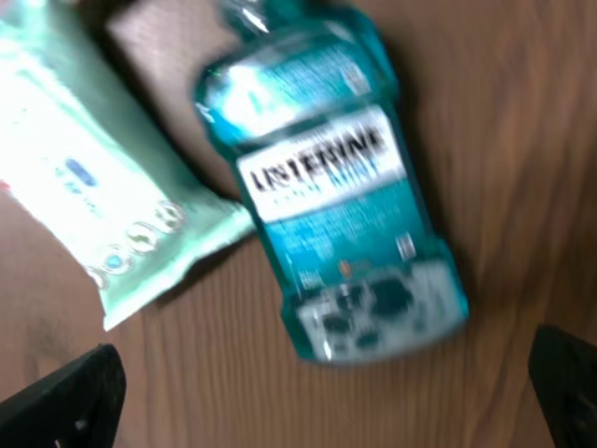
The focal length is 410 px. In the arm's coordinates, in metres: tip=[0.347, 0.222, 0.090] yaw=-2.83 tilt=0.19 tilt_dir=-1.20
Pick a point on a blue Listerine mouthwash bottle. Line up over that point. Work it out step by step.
Blue Listerine mouthwash bottle: at (297, 95)
Spot straight below the gripper: (317, 270)
Offset right in the image ≈ -0.008 m
Offset up in the image ≈ 0.067 m
Image right, in the arm's axes = (cos(yaw), sin(yaw)) = (cos(-2.83), sin(-2.83)) = (-0.952, -0.307)
Image up, in the arm's axes = (-sin(yaw), cos(yaw)) = (0.307, -0.952)
Move = offset right * image right + offset up * image up = -0.008 * (-0.952, -0.307) + 0.067 * (0.307, -0.952) = (0.028, -0.061) m
Target = tip + move = (0.347, 0.222) + (0.028, -0.061) = (0.375, 0.161) m
Distance to move = sqrt(0.028^2 + (-0.061)^2) = 0.067 m
Lined up already (within 0.02 m)? 0.067 >= 0.02, so no
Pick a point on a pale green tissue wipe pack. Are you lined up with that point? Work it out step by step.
Pale green tissue wipe pack: at (32, 107)
Spot straight below the gripper: (317, 270)
Offset right in the image ≈ -0.110 m
Offset up in the image ≈ 0.063 m
Image right, in the arm's axes = (cos(yaw), sin(yaw)) = (cos(-2.83), sin(-2.83)) = (-0.952, -0.307)
Image up, in the arm's axes = (-sin(yaw), cos(yaw)) = (0.307, -0.952)
Move = offset right * image right + offset up * image up = -0.110 * (-0.952, -0.307) + 0.063 * (0.307, -0.952) = (0.124, -0.026) m
Target = tip + move = (0.347, 0.222) + (0.124, -0.026) = (0.471, 0.196) m
Distance to move = sqrt(0.124^2 + (-0.026)^2) = 0.127 m
Lined up (within 0.02 m)? 0.127 >= 0.02, so no
